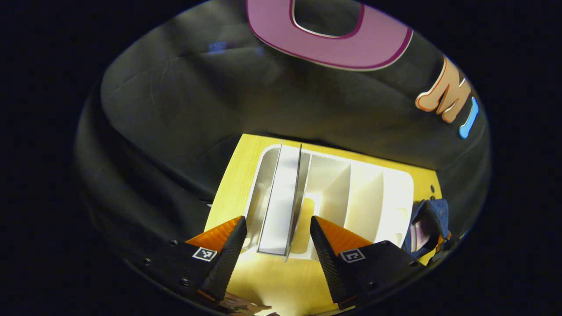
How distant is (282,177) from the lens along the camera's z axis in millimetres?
192
